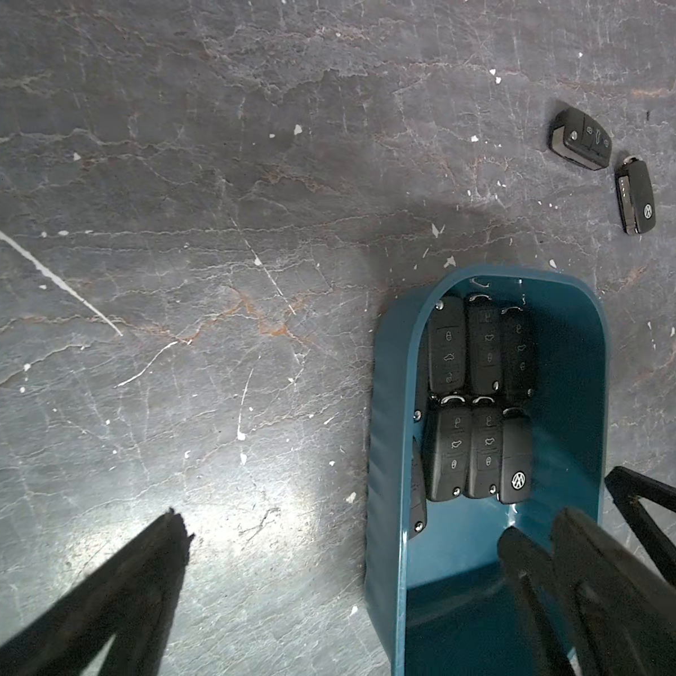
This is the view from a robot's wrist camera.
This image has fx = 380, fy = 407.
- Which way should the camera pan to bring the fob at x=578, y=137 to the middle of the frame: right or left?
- Right.
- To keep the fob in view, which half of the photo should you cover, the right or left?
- Left.
